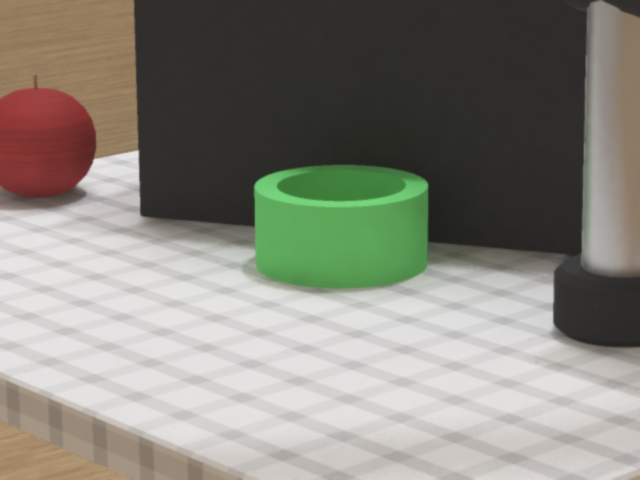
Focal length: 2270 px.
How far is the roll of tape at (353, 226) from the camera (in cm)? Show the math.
Physical span ≈ 10.0 cm
Edge pixels: (255, 226), (427, 226)
Apparent span = 427 − 255 = 172 px
Distance from the camera = focal length × physical span ÷ apparent span = 2270 × 10.0 ÷ 172 = 132.0 cm
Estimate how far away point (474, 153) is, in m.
1.354
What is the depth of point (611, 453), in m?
1.036
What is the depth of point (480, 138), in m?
1.351
